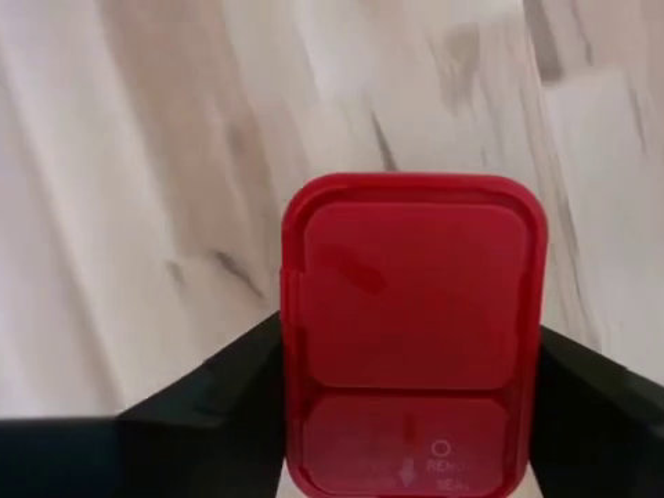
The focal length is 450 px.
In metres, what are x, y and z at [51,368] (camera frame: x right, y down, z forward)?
(-0.136, 0.059, 0.226)

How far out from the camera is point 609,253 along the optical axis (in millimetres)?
185

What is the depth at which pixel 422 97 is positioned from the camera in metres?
0.187

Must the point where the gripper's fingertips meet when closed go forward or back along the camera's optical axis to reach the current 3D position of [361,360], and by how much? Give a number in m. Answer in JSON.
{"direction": "back", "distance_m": 0.026}

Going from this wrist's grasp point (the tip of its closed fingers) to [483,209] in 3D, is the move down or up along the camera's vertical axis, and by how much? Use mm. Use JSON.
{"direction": "up", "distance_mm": 26}

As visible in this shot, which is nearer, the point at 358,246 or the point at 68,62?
the point at 358,246

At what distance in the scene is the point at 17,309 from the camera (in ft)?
0.735

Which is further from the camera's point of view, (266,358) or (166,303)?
(166,303)

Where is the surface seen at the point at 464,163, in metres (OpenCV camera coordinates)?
(0.056, -0.036, 0.188)

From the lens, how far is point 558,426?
0.250ft

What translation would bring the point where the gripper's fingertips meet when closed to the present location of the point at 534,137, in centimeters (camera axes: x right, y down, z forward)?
(6.8, -6.6, 7.5)

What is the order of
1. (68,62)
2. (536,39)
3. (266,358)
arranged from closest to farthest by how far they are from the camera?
(266,358)
(536,39)
(68,62)

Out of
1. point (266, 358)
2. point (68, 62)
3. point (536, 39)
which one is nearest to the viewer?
point (266, 358)

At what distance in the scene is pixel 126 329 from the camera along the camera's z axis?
218 millimetres

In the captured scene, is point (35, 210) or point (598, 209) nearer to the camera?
point (598, 209)

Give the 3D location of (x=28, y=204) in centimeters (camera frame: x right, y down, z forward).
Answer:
(-14.1, -2.1, 21.6)

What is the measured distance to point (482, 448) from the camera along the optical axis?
0.084m

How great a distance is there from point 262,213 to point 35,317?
0.406 feet

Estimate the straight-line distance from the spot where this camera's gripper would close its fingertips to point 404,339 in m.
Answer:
0.028

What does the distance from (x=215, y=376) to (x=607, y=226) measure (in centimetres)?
17.9

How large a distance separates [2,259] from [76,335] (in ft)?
0.164

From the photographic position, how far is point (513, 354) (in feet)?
0.263

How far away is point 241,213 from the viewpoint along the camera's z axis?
0.668 feet

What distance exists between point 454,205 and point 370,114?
0.125 m

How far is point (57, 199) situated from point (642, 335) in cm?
27.1

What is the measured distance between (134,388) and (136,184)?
0.320 ft

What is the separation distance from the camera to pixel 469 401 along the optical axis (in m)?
0.082
